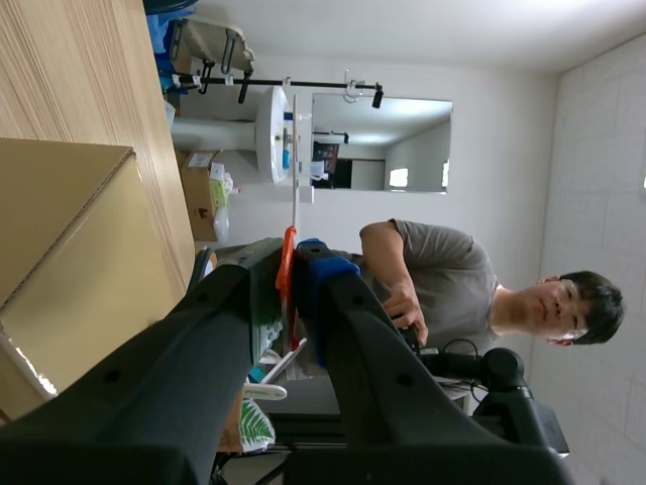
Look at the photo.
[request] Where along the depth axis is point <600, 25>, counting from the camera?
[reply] 177.4 cm
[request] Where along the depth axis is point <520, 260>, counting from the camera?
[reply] 253.2 cm
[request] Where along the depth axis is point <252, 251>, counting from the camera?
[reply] 11.3 cm
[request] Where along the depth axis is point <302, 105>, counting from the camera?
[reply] 239.5 cm
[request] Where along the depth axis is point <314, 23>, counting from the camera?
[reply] 188.7 cm
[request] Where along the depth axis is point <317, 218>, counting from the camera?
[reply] 248.5 cm
